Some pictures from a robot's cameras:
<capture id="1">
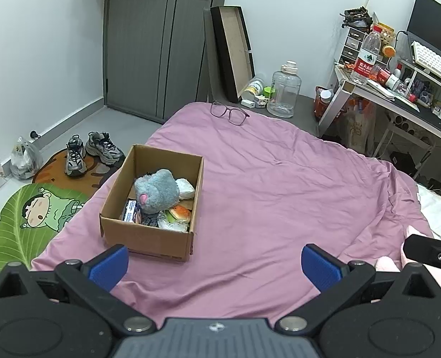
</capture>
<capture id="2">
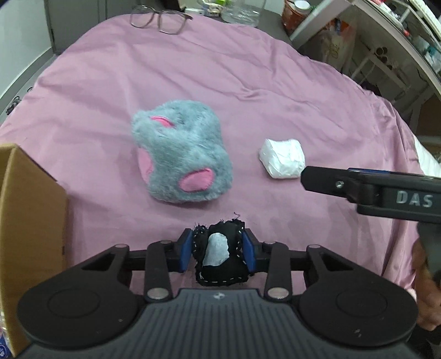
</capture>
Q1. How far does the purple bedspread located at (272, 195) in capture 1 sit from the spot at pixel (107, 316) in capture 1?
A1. Somewhere around 59.0 centimetres.

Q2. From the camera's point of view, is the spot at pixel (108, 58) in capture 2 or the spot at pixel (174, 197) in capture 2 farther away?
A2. The spot at pixel (108, 58) in capture 2 is farther.

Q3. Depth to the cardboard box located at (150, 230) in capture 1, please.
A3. Roughly 40.2 centimetres from the viewpoint.

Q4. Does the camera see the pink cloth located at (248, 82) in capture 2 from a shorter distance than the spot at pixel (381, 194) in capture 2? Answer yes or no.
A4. No.

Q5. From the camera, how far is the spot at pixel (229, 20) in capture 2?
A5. That's 45.2 centimetres.

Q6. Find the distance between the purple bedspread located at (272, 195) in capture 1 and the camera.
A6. I'd estimate 62.9 centimetres.

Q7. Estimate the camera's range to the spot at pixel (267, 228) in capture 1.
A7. About 54.4 centimetres from the camera.

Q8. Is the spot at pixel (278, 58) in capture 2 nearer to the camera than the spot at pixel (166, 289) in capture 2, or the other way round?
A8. The spot at pixel (166, 289) in capture 2, I think.

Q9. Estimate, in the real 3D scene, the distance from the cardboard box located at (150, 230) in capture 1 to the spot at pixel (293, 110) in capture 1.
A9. roughly 83.0 centimetres

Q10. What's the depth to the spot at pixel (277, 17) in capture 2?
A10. About 58.2 centimetres from the camera.

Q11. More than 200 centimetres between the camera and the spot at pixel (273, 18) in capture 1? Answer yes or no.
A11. No.

